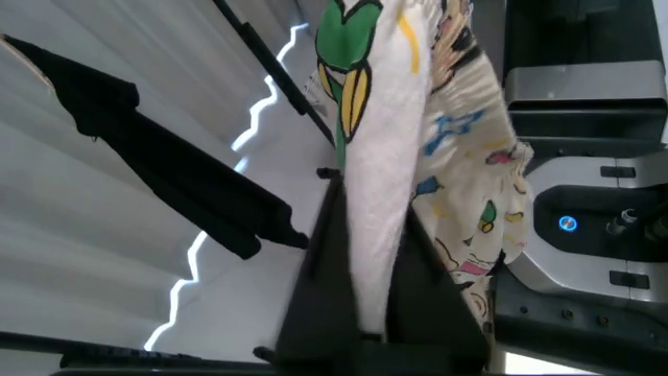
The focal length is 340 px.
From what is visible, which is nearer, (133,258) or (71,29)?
(71,29)

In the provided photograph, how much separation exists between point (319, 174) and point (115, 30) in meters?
0.881

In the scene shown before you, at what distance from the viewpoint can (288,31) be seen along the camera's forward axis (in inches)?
75.13

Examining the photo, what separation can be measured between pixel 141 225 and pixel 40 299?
0.369 m

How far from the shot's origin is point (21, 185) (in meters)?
0.940

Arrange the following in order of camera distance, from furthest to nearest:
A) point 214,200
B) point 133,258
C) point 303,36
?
point 303,36 → point 133,258 → point 214,200

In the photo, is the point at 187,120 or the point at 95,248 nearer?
the point at 95,248

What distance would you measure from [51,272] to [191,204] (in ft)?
2.150

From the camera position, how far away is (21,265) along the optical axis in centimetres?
95.9

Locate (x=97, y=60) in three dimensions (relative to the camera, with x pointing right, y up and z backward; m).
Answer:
(-0.751, 0.421, -1.076)

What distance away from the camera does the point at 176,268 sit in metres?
1.403

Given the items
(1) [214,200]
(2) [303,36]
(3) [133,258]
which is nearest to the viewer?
(1) [214,200]

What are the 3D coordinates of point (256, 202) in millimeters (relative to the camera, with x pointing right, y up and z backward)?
(-177, -28, -810)

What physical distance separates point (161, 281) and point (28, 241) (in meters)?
0.486

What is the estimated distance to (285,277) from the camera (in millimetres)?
1291

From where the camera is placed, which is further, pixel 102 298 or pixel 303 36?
pixel 303 36

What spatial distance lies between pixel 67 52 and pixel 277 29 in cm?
106.9

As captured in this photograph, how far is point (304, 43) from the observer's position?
1.972 m

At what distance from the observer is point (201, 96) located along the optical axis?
1.457m

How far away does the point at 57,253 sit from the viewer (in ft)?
3.405

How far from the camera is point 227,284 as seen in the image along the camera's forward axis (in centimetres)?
138.2

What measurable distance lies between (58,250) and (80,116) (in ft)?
2.458

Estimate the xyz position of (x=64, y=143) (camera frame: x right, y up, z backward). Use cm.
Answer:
(-81.9, 14.4, -102.7)
